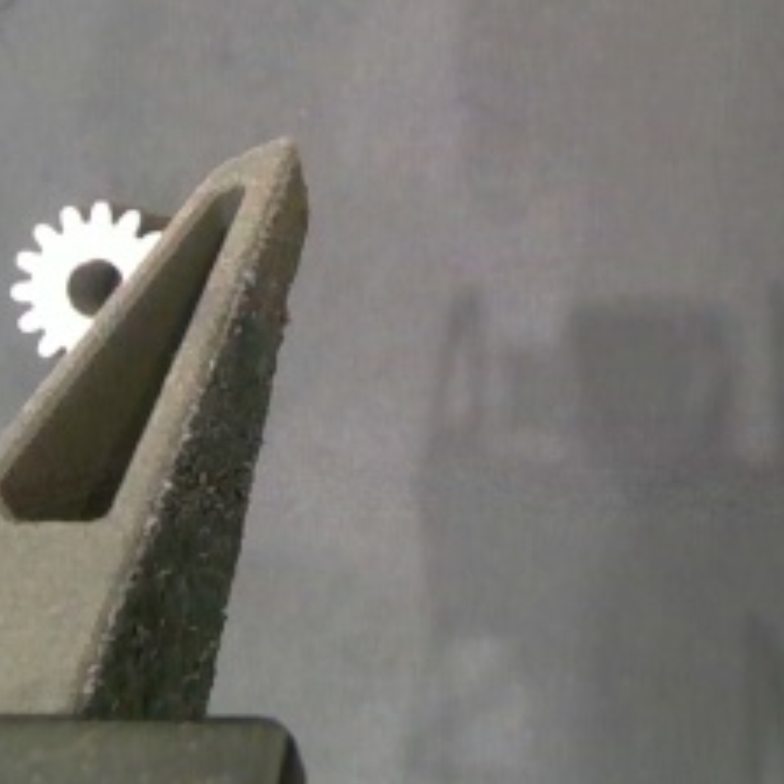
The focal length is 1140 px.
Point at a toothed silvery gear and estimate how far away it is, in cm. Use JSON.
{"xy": [89, 253], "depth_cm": 27.8}
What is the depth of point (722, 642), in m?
0.29
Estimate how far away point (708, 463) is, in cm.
29.4
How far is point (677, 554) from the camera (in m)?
0.29
